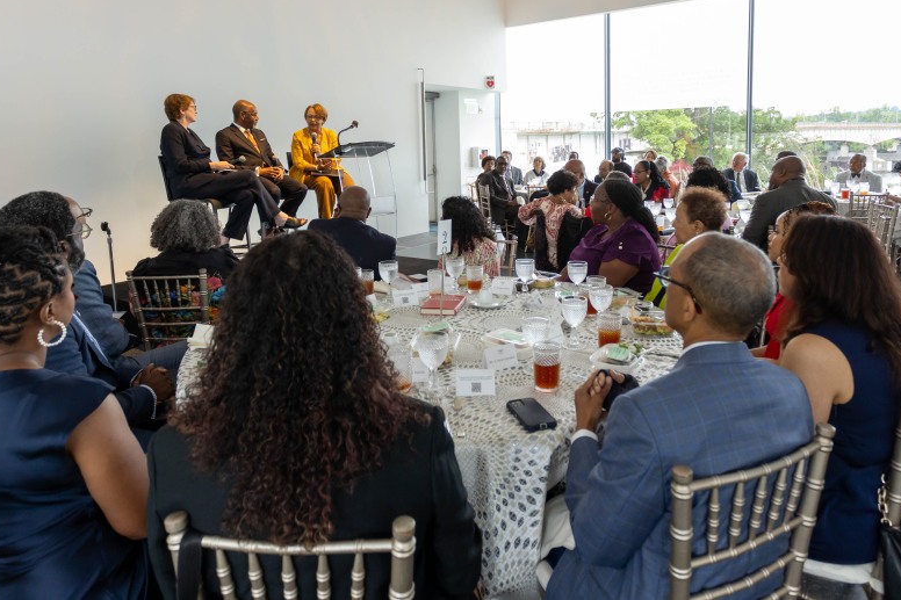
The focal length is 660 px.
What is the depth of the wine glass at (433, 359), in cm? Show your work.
Edges: (435, 331), (433, 397)
Actual size ≈ 18.0 cm
Size in pixels = √((435 - 433)² + (397 - 331)²) = 66 px
Depth = focal length · actual size / size in pixels = 660 · 18.0 / 66 = 180.0 cm
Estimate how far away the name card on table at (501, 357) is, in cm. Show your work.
Edges: (483, 358), (518, 358)
Actual size ≈ 10.3 cm
Size in pixels = 518 - 483 = 35 px
Depth = focal length · actual size / size in pixels = 660 · 10.3 / 35 = 194.2 cm
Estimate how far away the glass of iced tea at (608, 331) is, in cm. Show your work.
Edges: (607, 312), (607, 344)
Actual size ≈ 10.6 cm
Size in pixels = 344 - 312 = 32 px
Depth = focal length · actual size / size in pixels = 660 · 10.6 / 32 = 218.6 cm
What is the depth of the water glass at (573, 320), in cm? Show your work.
Edges: (569, 295), (576, 345)
Actual size ≈ 17.0 cm
Size in pixels = √((576 - 569)² + (345 - 295)²) = 50 px
Depth = focal length · actual size / size in pixels = 660 · 17.0 / 50 = 224.4 cm
